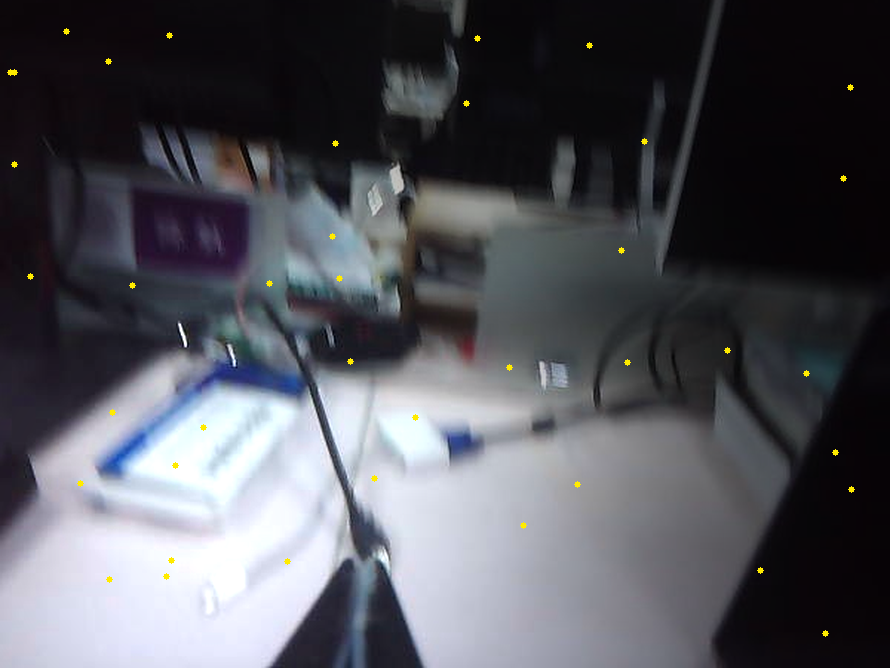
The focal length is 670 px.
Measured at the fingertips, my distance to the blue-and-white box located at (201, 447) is 42.2 cm.
